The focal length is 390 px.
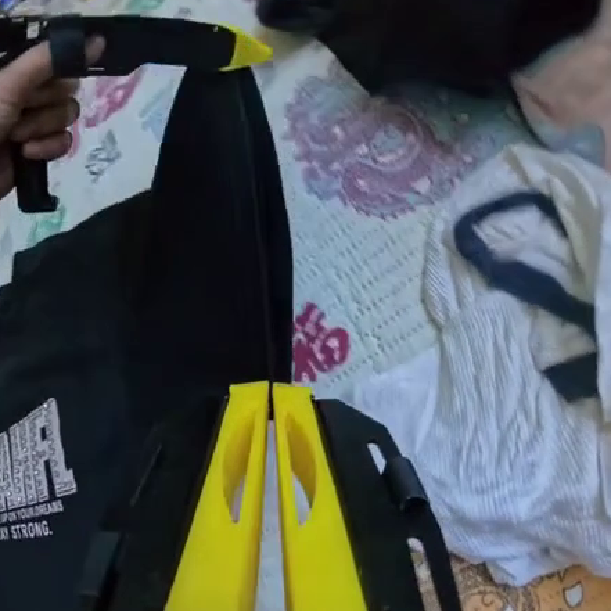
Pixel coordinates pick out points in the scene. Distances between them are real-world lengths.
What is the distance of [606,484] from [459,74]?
237 millimetres

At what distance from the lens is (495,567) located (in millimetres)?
158

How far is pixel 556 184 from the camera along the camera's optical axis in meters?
0.183

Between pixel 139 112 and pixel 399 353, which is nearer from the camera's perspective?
pixel 399 353

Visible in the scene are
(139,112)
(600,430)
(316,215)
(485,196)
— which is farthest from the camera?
(139,112)

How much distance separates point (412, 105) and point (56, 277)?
1.253 ft

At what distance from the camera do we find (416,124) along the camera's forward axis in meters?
0.264

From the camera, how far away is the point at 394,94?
0.908 ft

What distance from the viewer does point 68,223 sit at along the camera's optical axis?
0.418 meters

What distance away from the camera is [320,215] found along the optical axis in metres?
0.272

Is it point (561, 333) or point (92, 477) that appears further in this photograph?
point (92, 477)

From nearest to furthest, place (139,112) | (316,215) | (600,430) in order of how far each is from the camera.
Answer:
(600,430), (316,215), (139,112)

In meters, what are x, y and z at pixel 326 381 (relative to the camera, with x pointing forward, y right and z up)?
(0.236, 0.013, -0.046)

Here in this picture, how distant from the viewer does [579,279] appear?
165 millimetres

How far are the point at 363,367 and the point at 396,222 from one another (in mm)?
96

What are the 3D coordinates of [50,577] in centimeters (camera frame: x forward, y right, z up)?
(30.1, -28.9, -29.0)

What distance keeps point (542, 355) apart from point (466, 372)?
0.133 feet

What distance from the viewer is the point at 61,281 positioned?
0.373 meters

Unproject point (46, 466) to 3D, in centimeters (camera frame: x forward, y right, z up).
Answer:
(33.3, -28.0, -16.0)

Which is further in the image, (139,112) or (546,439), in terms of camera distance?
(139,112)

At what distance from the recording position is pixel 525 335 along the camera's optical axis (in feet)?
0.585

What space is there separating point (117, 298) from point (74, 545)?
25.1 cm
